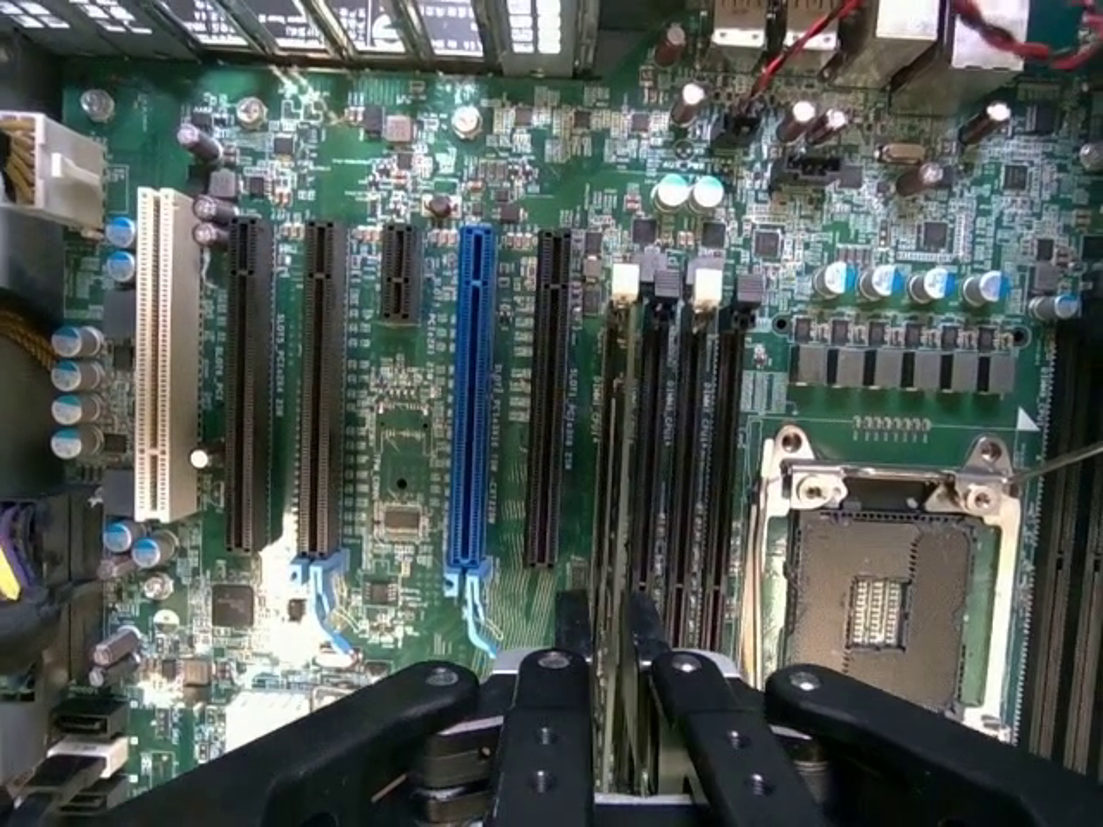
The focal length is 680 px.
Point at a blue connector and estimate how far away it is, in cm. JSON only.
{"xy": [469, 397], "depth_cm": 17.9}
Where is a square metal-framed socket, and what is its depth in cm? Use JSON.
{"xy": [888, 588], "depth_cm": 18.8}
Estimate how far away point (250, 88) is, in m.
0.180
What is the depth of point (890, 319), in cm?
18.4
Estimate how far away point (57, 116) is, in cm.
17.9
